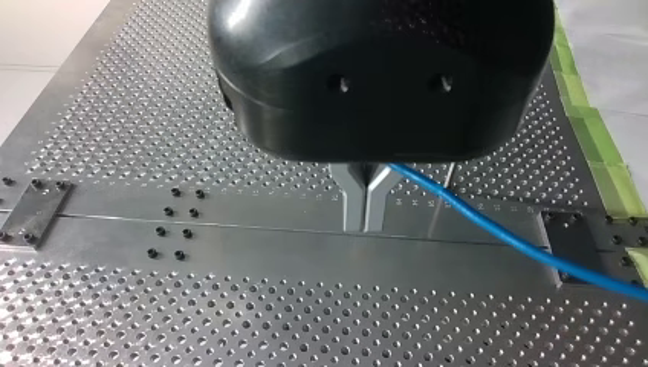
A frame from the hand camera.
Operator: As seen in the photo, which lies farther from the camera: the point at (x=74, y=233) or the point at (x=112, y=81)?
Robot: The point at (x=112, y=81)
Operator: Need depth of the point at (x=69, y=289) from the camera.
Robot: 487 millimetres
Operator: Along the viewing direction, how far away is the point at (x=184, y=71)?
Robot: 741 millimetres
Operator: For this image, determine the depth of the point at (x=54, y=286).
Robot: 489 millimetres
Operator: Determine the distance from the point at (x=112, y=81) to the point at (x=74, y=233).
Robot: 290 millimetres
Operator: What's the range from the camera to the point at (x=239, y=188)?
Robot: 583 millimetres
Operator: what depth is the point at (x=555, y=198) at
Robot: 586 millimetres
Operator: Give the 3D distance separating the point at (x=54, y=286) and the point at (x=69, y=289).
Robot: 17 millimetres
